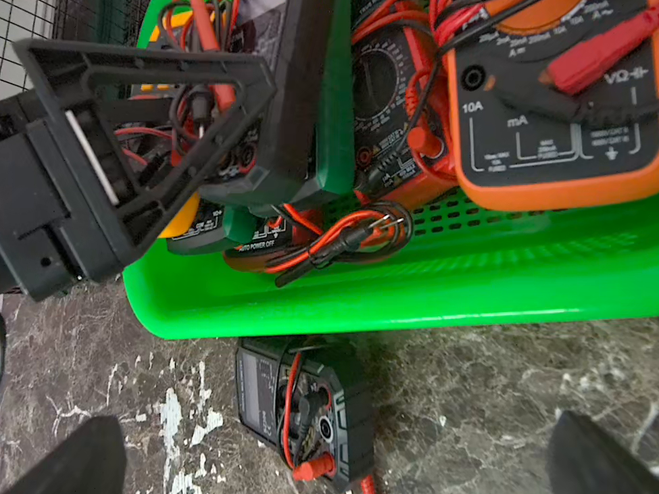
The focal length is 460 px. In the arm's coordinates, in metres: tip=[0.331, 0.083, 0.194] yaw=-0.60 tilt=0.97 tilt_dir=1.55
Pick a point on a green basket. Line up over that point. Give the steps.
Green basket: at (464, 315)
Where the gripper would land: (558, 381)
Gap right in the image ≈ -0.006 m
Gap up in the image ≈ 0.028 m
Image right, in the arm's axes = (cos(yaw), sin(yaw)) = (cos(-0.60), sin(-0.60)) = (0.825, -0.565)
Image up, in the arm's axes = (-sin(yaw), cos(yaw)) = (0.565, 0.825)
Move = gap right · image right + gap up · image up = -0.006 · (0.825, -0.565) + 0.028 · (0.565, 0.825) = (0.011, 0.026) m
Goal = tip + move = (0.331, 0.083) + (0.011, 0.026) = (0.342, 0.109) m
Length of the move = √(0.011² + 0.026²) = 0.028 m
Lined up to begin with (within 0.02 m)? 0.028 ≥ 0.02, so no
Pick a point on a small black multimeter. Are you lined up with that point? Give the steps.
Small black multimeter: at (309, 411)
Where the gripper would land: (558, 381)
Gap right in the image ≈ -0.112 m
Gap up in the image ≈ -0.017 m
Image right, in the arm's axes = (cos(yaw), sin(yaw)) = (cos(-0.60), sin(-0.60)) = (0.825, -0.565)
Image up, in the arm's axes = (-sin(yaw), cos(yaw)) = (0.565, 0.825)
Move = gap right · image right + gap up · image up = -0.112 · (0.825, -0.565) + (-0.017) · (0.565, 0.825) = (-0.102, 0.049) m
Goal = tip + move = (0.331, 0.083) + (-0.102, 0.049) = (0.229, 0.132) m
Length of the move = √((-0.102)² + 0.049²) = 0.113 m
Lined up (within 0.02 m)? 0.113 ≥ 0.02, so no
